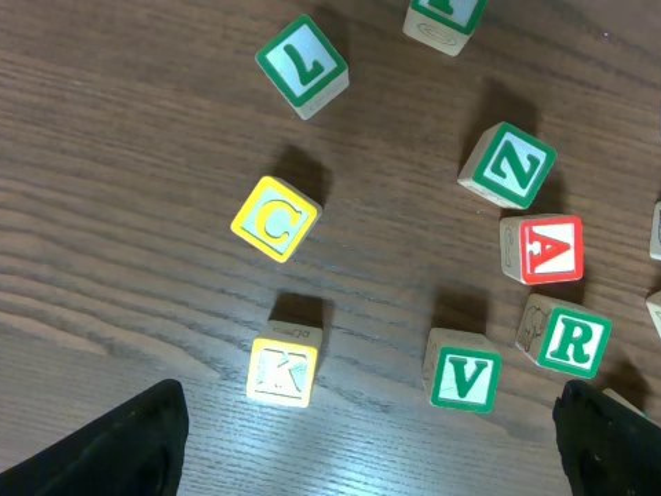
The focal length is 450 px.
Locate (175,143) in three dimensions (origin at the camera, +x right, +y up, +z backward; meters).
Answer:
(-0.078, 0.053, -0.233)

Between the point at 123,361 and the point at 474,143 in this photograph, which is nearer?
the point at 474,143

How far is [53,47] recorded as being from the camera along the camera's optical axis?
23.2 cm

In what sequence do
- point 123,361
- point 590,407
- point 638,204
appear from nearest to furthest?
point 590,407 → point 638,204 → point 123,361

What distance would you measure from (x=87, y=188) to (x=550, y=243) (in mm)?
229

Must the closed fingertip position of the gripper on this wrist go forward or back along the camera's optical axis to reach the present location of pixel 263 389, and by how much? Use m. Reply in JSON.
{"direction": "forward", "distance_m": 0.117}

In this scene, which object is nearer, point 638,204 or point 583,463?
point 583,463

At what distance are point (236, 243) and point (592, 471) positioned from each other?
0.19 meters

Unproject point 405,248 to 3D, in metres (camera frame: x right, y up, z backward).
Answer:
(0.039, 0.000, -0.231)

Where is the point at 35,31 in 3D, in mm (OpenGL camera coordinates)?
(-145, 107, -232)

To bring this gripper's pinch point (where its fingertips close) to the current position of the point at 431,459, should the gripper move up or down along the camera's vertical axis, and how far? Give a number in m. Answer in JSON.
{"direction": "down", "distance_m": 0.083}

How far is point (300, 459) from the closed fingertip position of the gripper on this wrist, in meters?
0.17

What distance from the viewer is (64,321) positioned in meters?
0.25

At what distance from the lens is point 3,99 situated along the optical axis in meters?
0.24

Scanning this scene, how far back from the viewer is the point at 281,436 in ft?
0.81

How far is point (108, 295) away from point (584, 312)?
0.24 metres

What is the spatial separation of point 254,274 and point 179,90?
0.10 metres

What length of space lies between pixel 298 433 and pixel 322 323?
6.3 cm

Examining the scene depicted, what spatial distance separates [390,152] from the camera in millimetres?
226

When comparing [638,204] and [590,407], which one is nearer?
[590,407]

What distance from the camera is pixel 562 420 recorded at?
0.297 feet

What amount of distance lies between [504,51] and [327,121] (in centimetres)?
9.6

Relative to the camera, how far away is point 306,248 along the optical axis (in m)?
0.23

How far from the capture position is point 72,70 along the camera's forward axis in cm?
23.3

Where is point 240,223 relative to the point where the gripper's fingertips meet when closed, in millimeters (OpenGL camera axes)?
(-47, 45, -109)

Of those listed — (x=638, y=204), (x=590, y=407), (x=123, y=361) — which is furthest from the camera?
(x=123, y=361)

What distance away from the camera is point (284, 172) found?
0.757 ft
